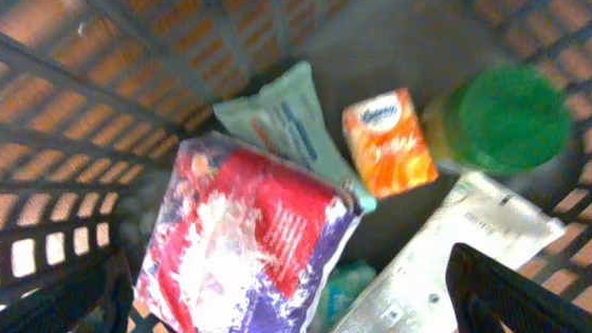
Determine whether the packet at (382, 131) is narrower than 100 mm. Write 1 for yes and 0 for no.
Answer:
1
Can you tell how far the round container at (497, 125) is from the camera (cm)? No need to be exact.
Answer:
approx. 21 cm
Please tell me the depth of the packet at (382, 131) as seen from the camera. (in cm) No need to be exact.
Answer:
approx. 26 cm
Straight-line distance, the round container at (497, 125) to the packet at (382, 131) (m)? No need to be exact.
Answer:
approx. 0.08 m
